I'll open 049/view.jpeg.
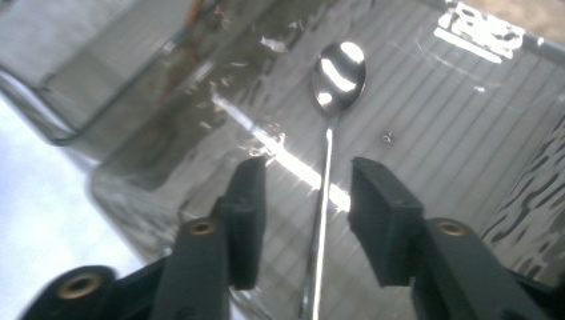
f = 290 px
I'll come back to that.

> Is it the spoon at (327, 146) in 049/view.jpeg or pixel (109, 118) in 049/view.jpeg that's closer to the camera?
pixel (109, 118) in 049/view.jpeg
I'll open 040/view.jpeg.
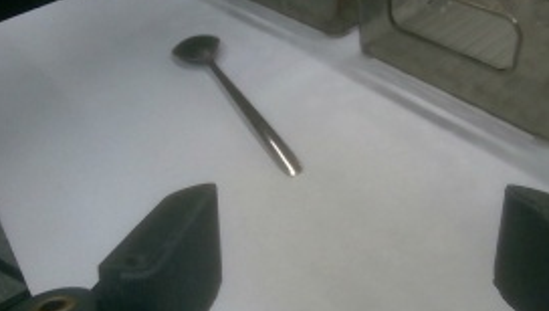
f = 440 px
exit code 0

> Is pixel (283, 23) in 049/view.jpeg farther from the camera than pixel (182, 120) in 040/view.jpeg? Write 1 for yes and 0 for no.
0
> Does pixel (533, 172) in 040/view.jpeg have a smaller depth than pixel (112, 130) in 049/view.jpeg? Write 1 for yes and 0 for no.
0
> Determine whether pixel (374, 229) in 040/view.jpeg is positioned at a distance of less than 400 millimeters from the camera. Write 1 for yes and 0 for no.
1
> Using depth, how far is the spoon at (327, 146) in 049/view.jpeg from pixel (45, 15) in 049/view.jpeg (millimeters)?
233
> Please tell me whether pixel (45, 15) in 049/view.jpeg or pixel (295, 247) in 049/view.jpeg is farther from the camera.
pixel (45, 15) in 049/view.jpeg
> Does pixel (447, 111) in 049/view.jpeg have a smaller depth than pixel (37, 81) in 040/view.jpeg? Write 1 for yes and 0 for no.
1
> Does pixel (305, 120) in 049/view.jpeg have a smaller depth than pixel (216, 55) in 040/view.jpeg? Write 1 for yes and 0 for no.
1
